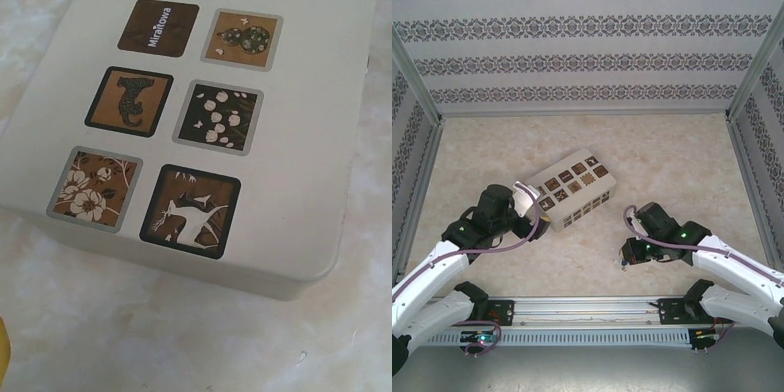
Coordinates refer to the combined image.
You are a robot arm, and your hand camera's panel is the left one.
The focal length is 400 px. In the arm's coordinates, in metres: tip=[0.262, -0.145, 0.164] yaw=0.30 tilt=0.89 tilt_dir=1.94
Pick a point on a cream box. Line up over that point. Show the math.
Cream box: pixel (285, 151)
Going straight down, the gripper lands at: (224, 360)
Offset right in the picture ≈ 0.035 m
Offset up in the picture ≈ 0.089 m
Picture right, in the arm's axes = (cos(yaw), sin(yaw)) = (cos(0.30), sin(0.30)) = (0.955, 0.296)
Picture up, in the arm's axes = (-sin(yaw), cos(yaw)) = (-0.296, 0.955)
Move = offset right · picture right + offset up · picture up = 0.035 · (0.955, 0.296) + 0.089 · (-0.296, 0.955) = (0.007, 0.095) m
New position = tip + move = (0.262, -0.145) + (0.007, 0.095) = (0.269, -0.050) m
Distance to move = √(0.007² + 0.095²) = 0.095 m
Lined up before moving (within 0.02 m)? 0.095 ≥ 0.02, so no
